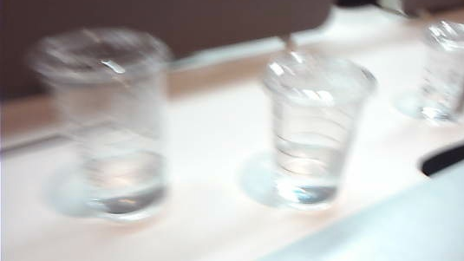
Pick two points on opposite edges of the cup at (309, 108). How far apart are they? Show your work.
Actual size ≈ 14.2 cm
Edges: (277, 195), (328, 57)
Apparent size = sqrt((328 - 277)^2 + (195 - 57)^2) = 147 px
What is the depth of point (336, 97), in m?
0.312
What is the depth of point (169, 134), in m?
0.495
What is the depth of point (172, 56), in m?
0.627
